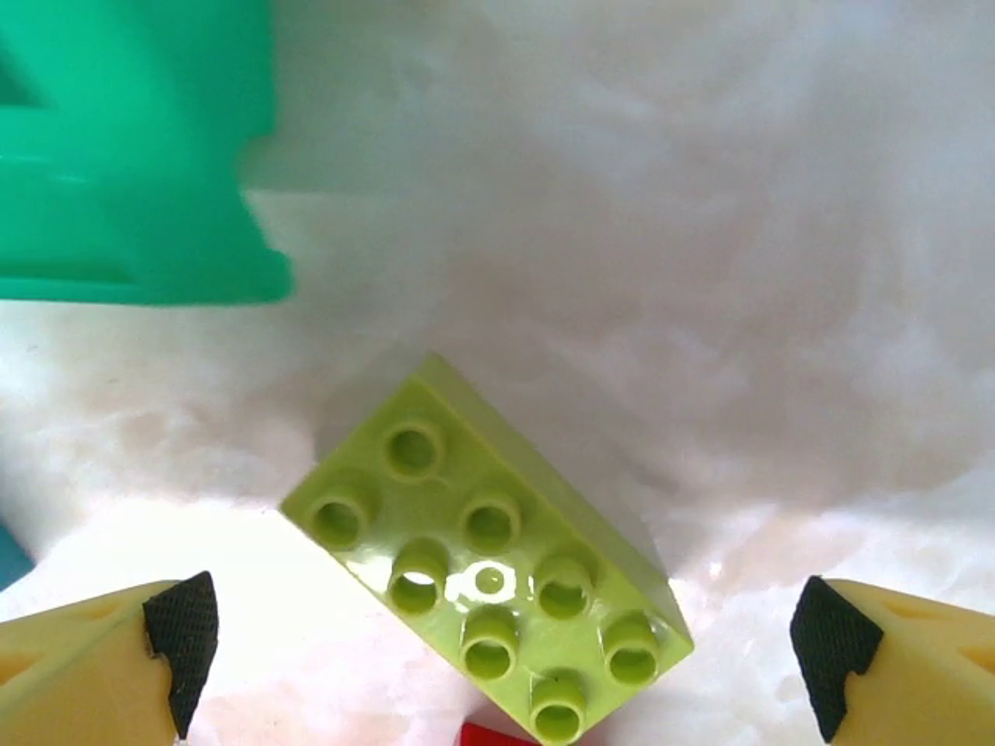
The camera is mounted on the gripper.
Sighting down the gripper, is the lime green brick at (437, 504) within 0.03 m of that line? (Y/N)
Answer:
Y.
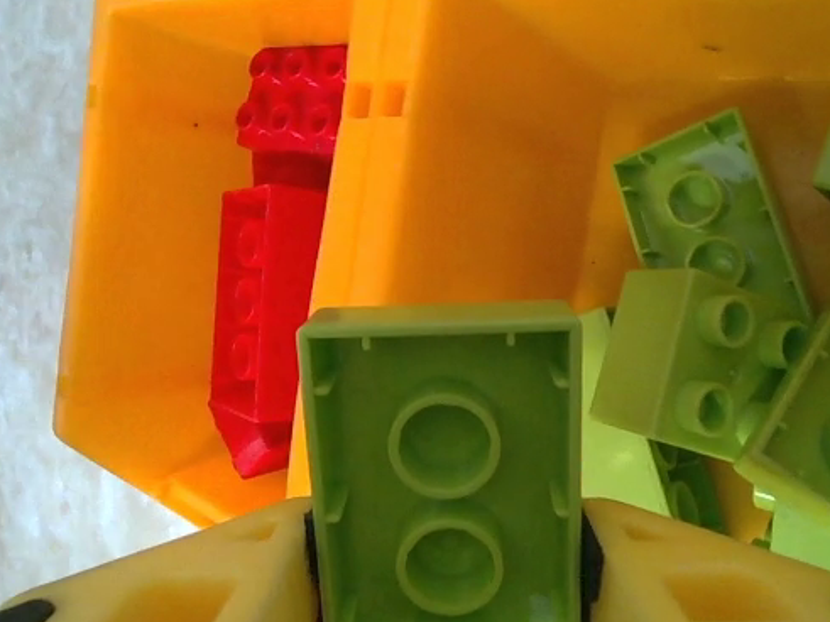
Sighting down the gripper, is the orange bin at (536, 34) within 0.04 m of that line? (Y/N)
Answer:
N.
